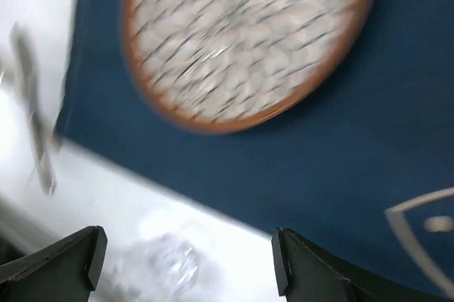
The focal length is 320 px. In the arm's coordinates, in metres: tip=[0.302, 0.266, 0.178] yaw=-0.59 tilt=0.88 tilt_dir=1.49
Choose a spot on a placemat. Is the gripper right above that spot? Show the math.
Placemat: pixel (351, 169)
Spot straight below the gripper: (285, 194)
Offset right in the image ≈ 0.052 m
Offset up in the image ≈ 0.024 m
Image right, in the arm's axes = (cos(yaw), sin(yaw)) = (cos(-0.59), sin(-0.59)) = (0.831, -0.556)
Image up, in the arm's axes = (-sin(yaw), cos(yaw)) = (0.556, 0.831)
Move = offset right × image right + offset up × image up = 0.052 × (0.831, -0.556) + 0.024 × (0.556, 0.831) = (0.057, -0.009) m
Goal = tip + move = (0.302, 0.266) + (0.057, -0.009) = (0.359, 0.257) m
Length of the move = √(0.057² + (-0.009)²) = 0.058 m
Lined up (within 0.02 m)? 0.058 ≥ 0.02, so no
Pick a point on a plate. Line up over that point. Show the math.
Plate: pixel (220, 65)
Spot straight below the gripper: (285, 194)
Offset right in the image ≈ -0.060 m
Offset up in the image ≈ 0.114 m
Image right, in the arm's axes = (cos(yaw), sin(yaw)) = (cos(-0.59), sin(-0.59)) = (0.831, -0.556)
Image up, in the arm's axes = (-sin(yaw), cos(yaw)) = (0.556, 0.831)
Move = offset right × image right + offset up × image up = -0.060 × (0.831, -0.556) + 0.114 × (0.556, 0.831) = (0.014, 0.128) m
Goal = tip + move = (0.302, 0.266) + (0.014, 0.128) = (0.316, 0.394) m
Length of the move = √(0.014² + 0.128²) = 0.129 m
Lined up to begin with (within 0.02 m)? 0.129 ≥ 0.02, so no
